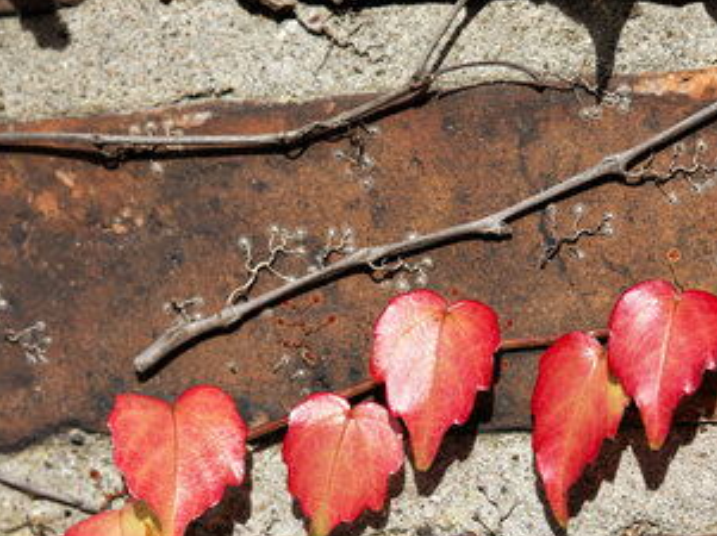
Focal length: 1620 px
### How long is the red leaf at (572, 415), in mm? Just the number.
39

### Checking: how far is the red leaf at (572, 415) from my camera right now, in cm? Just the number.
32.5

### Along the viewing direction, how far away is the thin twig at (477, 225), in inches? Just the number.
13.1

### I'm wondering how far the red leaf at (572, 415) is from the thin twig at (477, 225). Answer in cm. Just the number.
4.4

